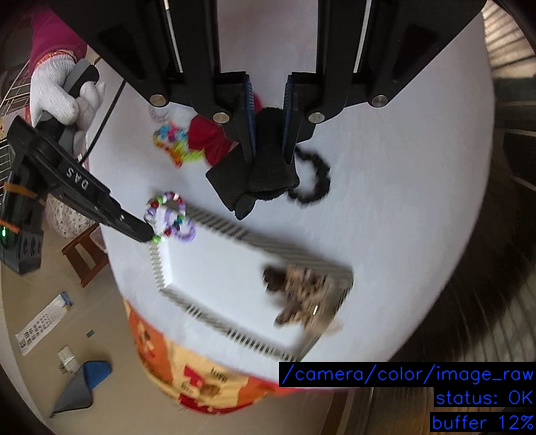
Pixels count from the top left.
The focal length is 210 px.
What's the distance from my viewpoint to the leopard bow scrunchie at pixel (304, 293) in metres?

Looks like 0.215 m.

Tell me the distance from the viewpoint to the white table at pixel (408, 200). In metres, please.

The camera is 0.183 m from the white table at pixel (408, 200).

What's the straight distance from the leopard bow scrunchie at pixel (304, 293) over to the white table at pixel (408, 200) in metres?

Best guess: 0.154 m.

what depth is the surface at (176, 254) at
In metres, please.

About 0.369 m.

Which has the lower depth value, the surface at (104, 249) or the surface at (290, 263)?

That would be the surface at (290, 263).

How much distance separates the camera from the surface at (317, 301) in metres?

The surface at (317, 301) sits about 0.216 m away.

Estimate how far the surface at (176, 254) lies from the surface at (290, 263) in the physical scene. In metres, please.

roughly 0.246 m

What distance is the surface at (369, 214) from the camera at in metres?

0.207 m, roughly.

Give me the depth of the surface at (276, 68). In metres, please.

Somewhere near 0.188 m.

